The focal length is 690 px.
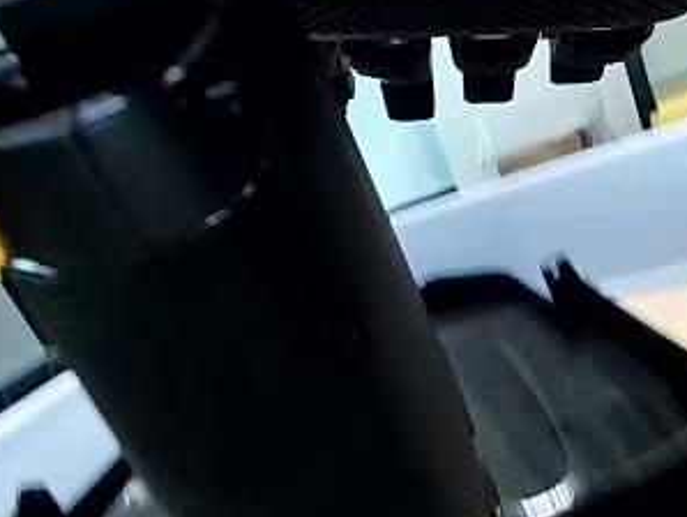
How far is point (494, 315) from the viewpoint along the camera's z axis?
0.417 m

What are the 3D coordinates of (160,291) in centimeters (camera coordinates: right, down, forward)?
(-1.5, 0.3, 6.0)

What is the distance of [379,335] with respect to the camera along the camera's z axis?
0.229 feet

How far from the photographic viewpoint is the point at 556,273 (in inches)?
13.89

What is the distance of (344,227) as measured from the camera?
0.067 metres

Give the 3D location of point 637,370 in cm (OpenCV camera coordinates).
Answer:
(12.9, 4.9, 29.0)

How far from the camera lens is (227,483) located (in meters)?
0.070

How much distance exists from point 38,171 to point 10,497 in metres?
0.406

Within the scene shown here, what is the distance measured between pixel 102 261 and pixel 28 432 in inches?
16.12

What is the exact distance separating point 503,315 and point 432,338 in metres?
0.344

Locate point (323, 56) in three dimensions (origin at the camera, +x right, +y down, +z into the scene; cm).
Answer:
(-0.2, -2.1, 7.5)

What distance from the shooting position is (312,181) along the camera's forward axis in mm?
64

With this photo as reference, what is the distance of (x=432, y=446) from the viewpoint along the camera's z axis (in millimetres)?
75

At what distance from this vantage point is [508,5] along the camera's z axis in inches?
2.57

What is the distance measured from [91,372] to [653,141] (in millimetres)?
397

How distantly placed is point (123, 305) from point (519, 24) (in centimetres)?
4.6

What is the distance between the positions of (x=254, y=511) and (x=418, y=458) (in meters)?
0.018

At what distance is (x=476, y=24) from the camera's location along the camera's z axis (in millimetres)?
69
